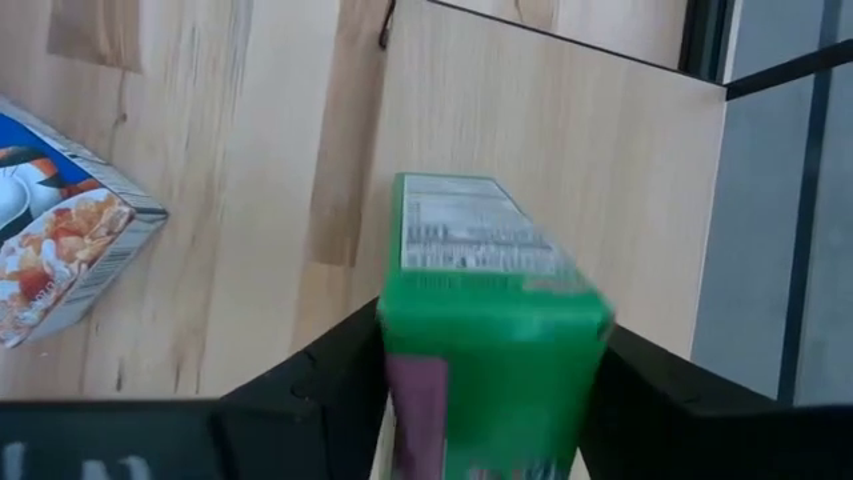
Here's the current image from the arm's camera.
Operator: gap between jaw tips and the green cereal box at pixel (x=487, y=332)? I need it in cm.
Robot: 3.9 cm.
